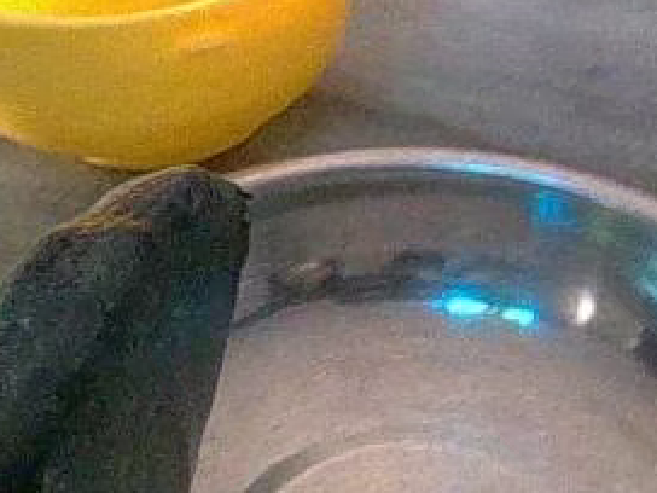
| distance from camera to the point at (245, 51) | 8.0 inches |
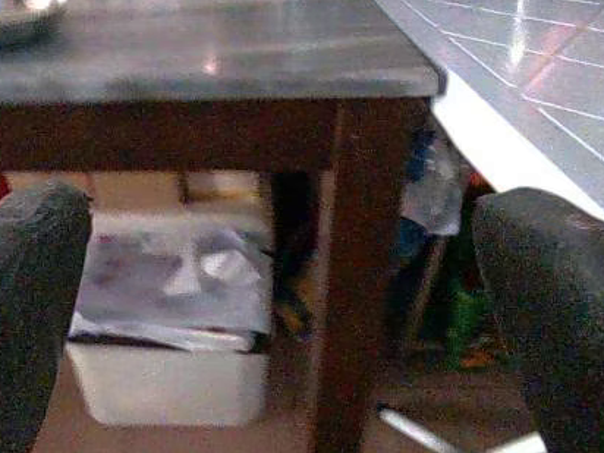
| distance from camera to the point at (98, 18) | 21.2 inches |
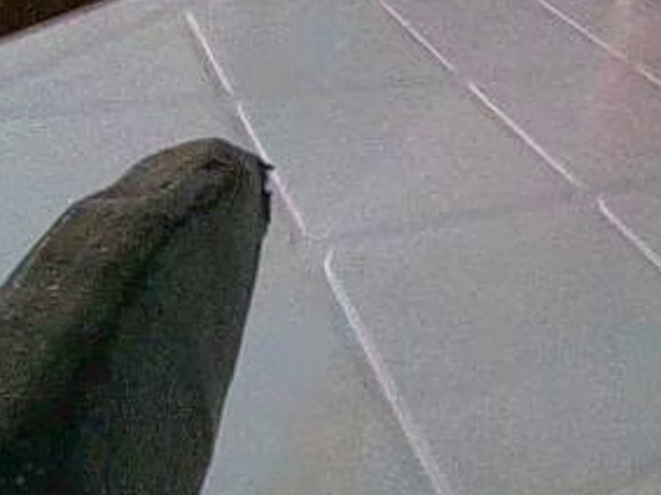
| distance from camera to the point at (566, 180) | 13.2 inches |
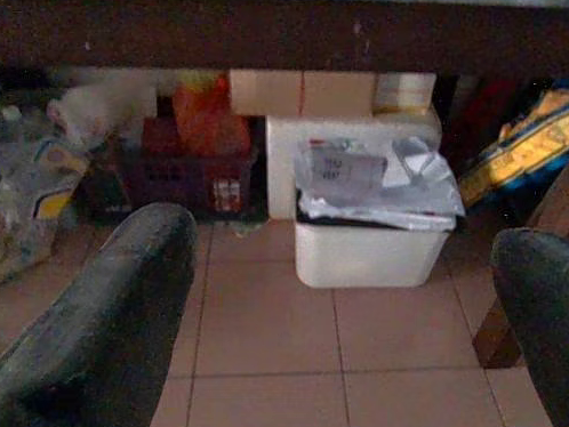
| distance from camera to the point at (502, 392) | 32.8 inches |
